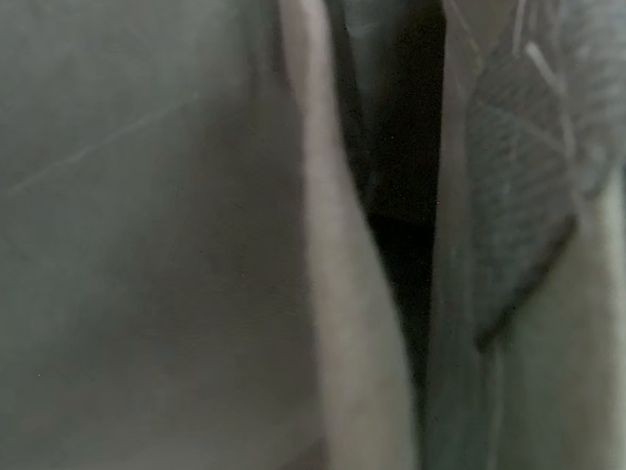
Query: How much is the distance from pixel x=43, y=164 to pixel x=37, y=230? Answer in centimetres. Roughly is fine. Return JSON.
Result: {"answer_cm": 1}
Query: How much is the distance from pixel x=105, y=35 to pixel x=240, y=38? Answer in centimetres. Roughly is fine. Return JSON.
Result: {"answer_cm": 2}
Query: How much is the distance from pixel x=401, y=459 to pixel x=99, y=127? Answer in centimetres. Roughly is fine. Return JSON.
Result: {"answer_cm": 6}
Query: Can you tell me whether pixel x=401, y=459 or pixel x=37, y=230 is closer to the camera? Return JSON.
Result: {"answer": "pixel x=401, y=459"}
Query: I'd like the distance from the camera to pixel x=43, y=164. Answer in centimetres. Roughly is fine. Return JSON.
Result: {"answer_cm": 8}
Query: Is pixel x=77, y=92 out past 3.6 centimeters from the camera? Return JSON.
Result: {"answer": true}
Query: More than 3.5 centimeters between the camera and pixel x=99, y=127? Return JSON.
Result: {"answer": true}
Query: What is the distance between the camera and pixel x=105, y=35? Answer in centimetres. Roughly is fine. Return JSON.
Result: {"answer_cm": 7}
